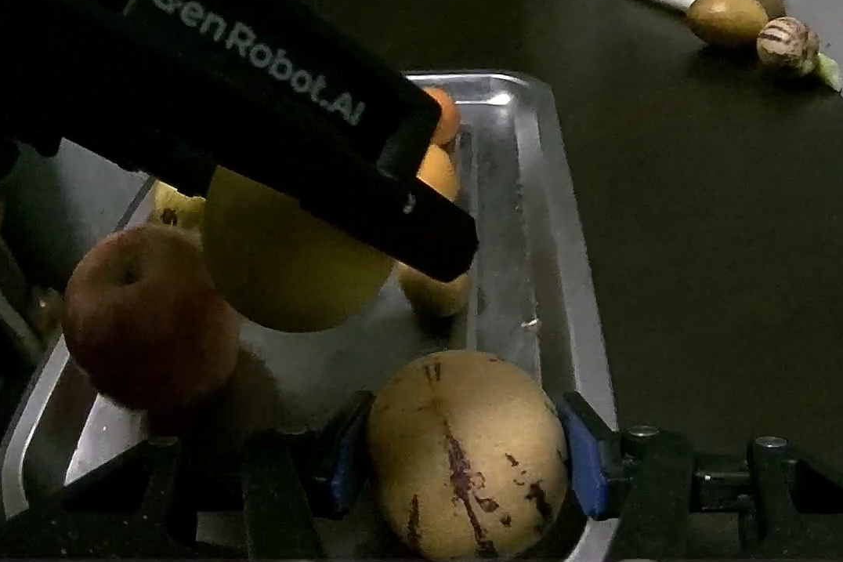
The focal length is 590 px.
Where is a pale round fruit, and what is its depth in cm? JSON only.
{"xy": [463, 437], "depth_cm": 10.9}
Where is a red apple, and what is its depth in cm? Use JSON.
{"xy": [150, 328], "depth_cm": 15.7}
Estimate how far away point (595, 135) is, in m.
0.33
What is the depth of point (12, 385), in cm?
105.0
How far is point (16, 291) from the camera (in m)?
1.00
